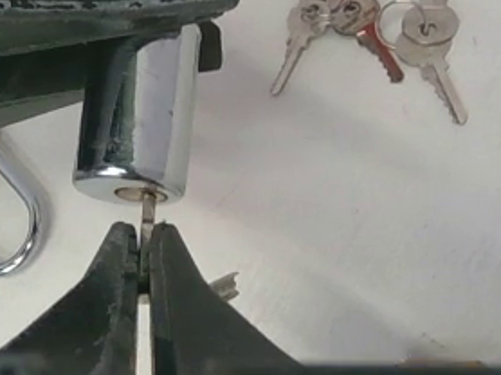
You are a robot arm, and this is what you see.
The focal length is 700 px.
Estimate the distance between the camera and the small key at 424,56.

0.263 meters

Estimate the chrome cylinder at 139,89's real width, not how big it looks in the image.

0.023 meters

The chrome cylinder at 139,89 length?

0.034 meters

